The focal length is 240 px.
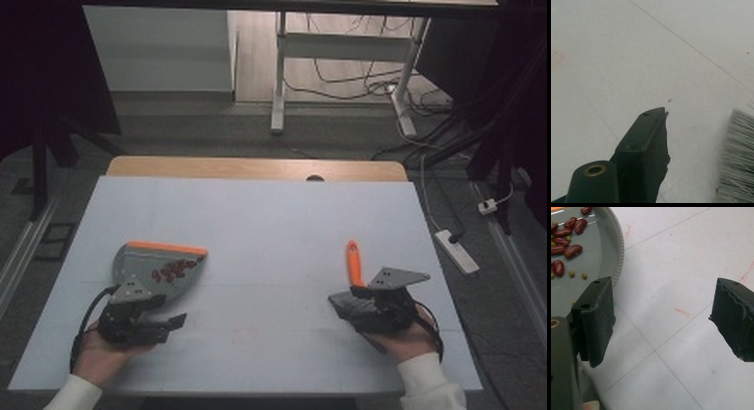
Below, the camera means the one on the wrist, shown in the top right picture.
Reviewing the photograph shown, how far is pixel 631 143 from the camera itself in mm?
77

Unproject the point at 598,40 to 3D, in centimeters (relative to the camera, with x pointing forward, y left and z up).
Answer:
(23.5, 4.7, 5.4)

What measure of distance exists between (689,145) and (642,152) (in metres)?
0.085

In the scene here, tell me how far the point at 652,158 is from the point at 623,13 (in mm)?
202

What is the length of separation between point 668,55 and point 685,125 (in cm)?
6.9

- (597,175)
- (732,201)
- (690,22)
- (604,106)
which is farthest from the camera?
(690,22)

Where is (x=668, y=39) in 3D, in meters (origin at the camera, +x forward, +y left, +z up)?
(0.214, -0.015, 0.054)

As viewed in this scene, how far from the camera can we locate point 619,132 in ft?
0.563

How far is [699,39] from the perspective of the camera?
0.205m

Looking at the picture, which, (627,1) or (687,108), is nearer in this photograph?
(687,108)

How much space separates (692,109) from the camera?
0.548ft

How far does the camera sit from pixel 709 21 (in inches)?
8.47

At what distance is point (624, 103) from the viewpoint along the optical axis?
0.185m

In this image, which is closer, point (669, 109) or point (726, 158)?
point (726, 158)

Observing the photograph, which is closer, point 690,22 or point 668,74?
point 668,74

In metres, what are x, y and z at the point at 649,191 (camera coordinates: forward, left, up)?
(0.076, 0.001, -0.028)

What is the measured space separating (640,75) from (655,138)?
0.119 m

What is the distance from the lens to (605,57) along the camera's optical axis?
219 millimetres

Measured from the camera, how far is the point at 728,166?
0.449ft

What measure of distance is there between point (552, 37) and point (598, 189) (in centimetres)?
22.0

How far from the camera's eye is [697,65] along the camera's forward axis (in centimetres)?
18.9

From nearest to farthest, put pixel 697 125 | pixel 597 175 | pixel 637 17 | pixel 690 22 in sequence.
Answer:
pixel 597 175
pixel 697 125
pixel 690 22
pixel 637 17

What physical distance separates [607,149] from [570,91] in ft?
0.215
